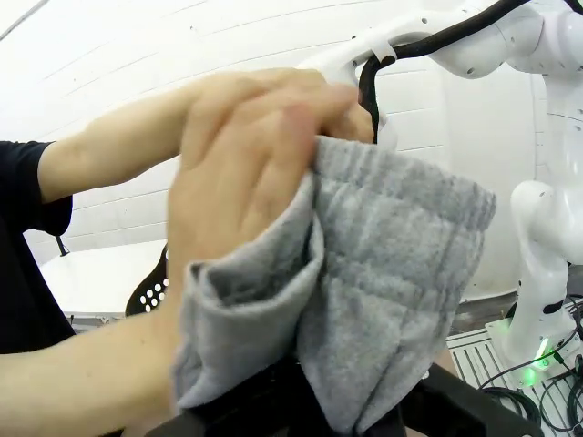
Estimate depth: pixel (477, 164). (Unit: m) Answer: 1.43 metres.
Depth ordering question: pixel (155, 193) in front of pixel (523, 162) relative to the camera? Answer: No.
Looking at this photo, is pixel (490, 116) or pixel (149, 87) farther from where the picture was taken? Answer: Pixel (149, 87).
